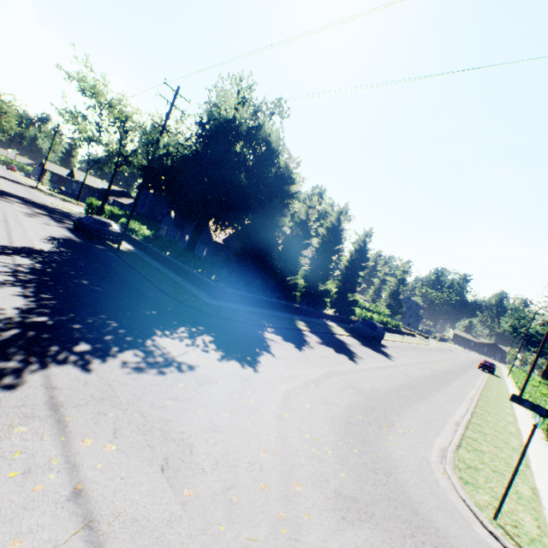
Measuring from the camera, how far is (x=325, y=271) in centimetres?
2523

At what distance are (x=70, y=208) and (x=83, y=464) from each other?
42.5 meters

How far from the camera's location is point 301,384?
8.73 meters

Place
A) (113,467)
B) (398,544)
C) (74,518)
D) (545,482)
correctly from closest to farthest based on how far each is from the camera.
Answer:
(74,518)
(113,467)
(398,544)
(545,482)

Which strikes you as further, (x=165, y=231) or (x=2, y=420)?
(x=165, y=231)

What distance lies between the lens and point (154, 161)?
1802 centimetres

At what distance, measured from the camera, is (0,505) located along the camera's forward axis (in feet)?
8.92

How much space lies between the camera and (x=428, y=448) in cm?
781

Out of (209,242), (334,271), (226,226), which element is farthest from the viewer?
(209,242)

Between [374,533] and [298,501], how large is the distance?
1.24 meters

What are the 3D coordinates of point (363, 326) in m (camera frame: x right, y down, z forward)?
(7.81, 4.59, 23.91)

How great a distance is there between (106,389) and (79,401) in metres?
0.55

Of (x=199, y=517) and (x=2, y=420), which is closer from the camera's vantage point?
(x=199, y=517)

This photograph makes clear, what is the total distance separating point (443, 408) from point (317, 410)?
867 centimetres

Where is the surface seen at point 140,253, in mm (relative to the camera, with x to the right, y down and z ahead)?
(-10729, -1690, 22078)

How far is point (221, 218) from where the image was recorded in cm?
2108

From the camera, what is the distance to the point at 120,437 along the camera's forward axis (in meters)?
4.08

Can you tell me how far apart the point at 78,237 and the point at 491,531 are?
912 inches

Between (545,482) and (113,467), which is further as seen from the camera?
(545,482)

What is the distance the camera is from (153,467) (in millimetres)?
3807

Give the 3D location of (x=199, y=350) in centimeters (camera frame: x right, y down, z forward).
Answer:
(-223, 229, 817)

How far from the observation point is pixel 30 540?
8.37 feet

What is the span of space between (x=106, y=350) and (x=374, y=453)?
21.7 feet
